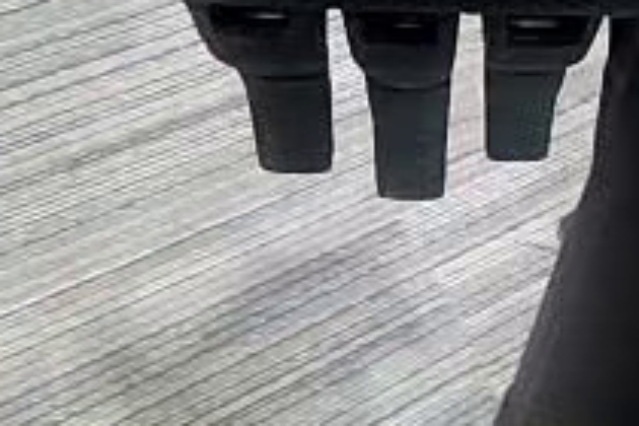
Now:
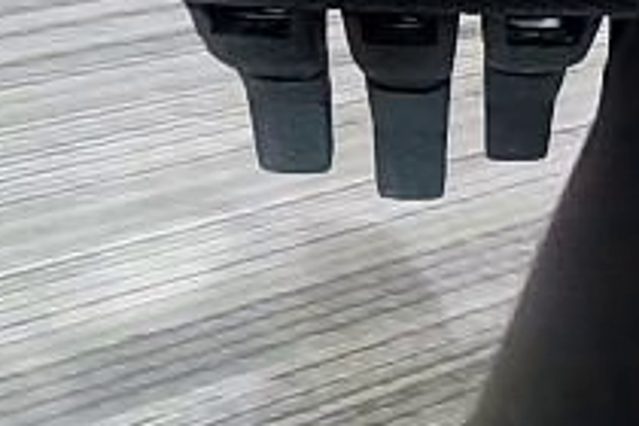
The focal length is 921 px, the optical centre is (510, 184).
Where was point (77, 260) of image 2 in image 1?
out of view
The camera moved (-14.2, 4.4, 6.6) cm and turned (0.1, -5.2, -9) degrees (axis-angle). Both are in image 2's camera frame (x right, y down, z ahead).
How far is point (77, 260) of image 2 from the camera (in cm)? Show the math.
Match in image 1: out of view, so can't triangulate
Depth by eye ≈ 43.3 cm
